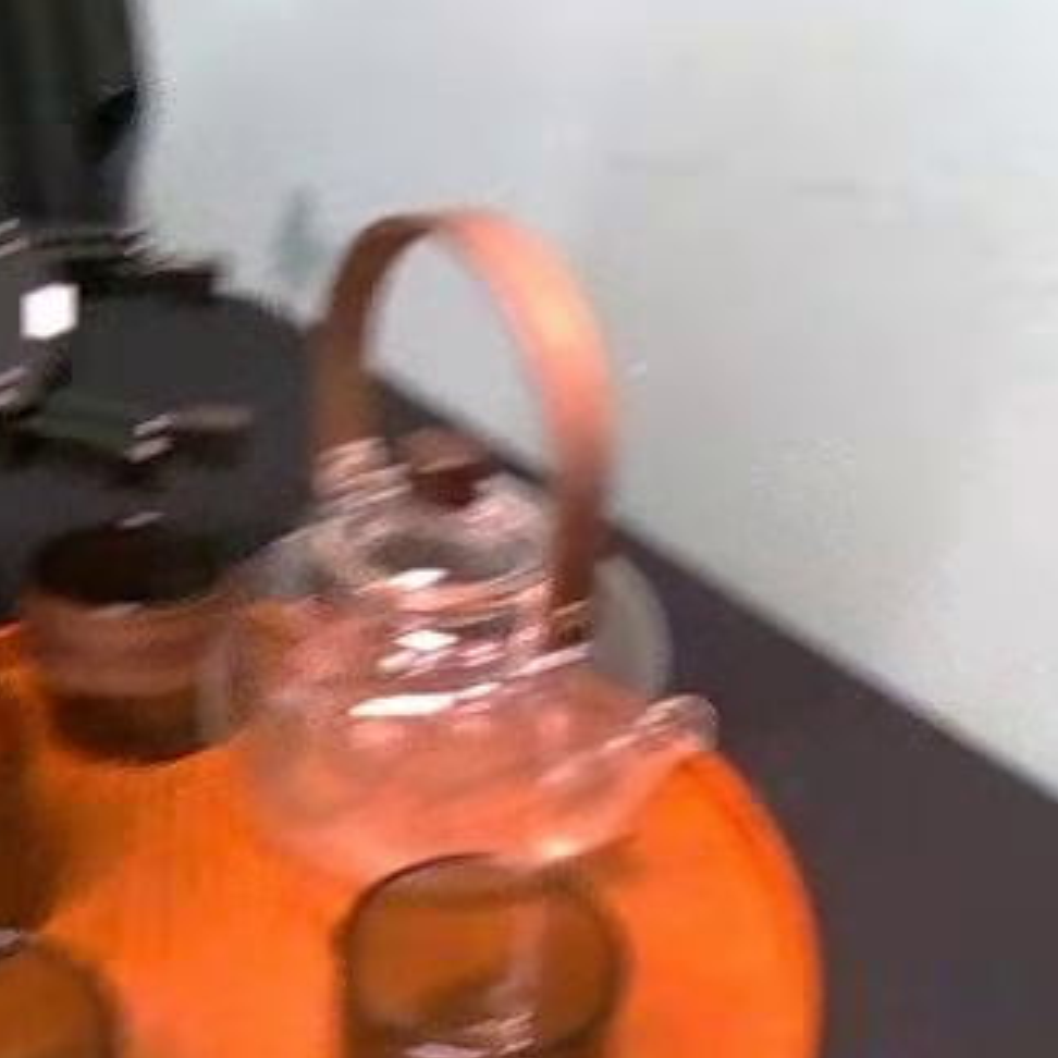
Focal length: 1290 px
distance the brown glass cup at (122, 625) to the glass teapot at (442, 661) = 11.0 centimeters
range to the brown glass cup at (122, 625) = 38.9 centimeters
